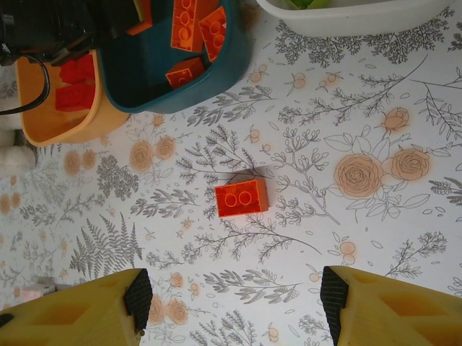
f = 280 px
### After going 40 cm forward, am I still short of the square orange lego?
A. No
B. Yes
A

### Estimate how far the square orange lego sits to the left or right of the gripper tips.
0.9 cm right

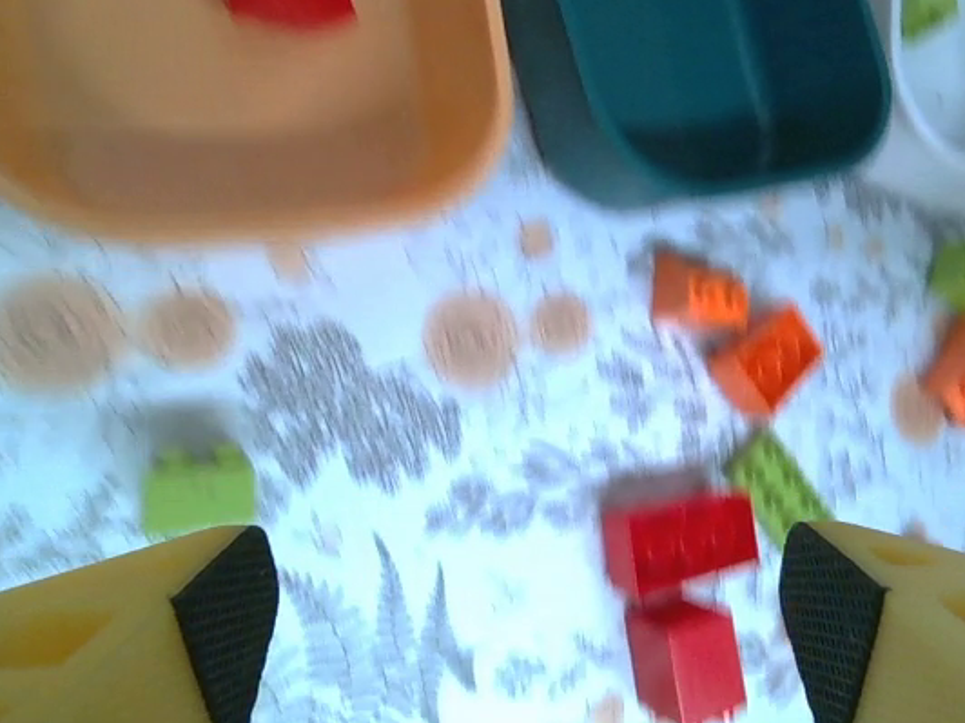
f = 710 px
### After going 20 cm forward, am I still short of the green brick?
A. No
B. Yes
B

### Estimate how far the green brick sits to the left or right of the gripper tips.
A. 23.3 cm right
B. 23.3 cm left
A

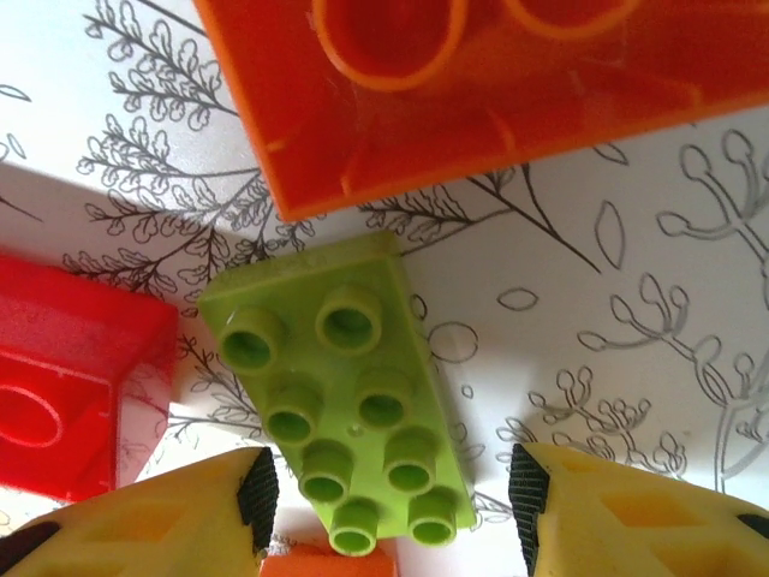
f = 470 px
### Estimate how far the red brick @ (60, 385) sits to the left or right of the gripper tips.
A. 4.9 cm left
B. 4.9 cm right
A

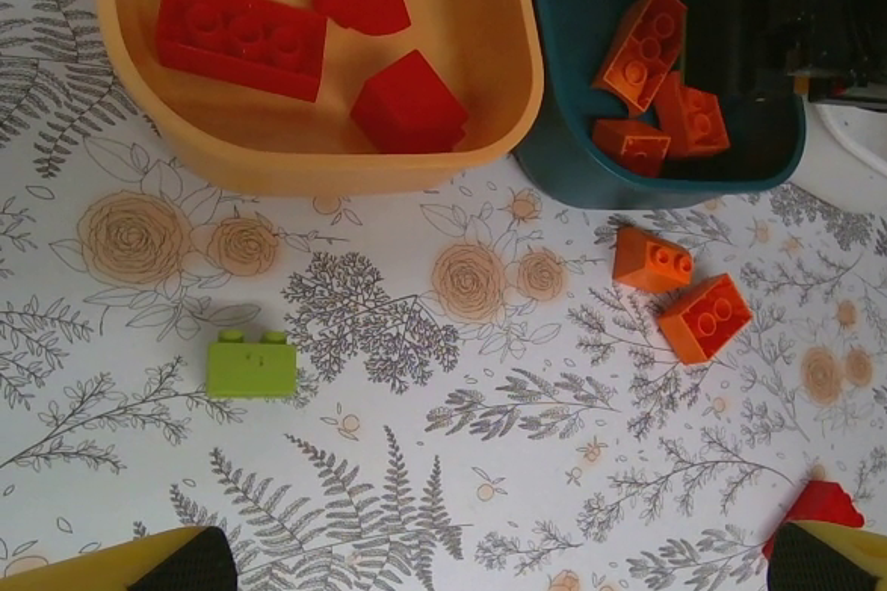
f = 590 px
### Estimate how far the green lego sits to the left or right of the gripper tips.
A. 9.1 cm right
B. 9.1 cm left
B

